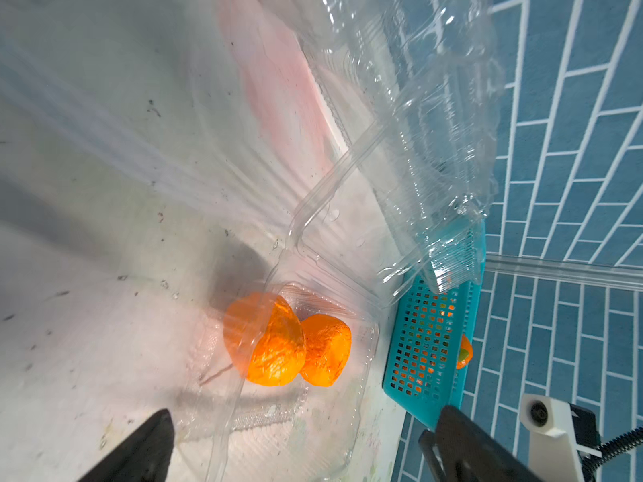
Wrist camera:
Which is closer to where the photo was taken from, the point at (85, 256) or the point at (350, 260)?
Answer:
point at (85, 256)
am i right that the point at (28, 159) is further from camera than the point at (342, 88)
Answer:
No.
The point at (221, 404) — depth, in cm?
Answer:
18.0
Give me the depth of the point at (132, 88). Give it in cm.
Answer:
12.4
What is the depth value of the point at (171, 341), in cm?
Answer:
14.7
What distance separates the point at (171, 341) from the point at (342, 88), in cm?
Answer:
25.0
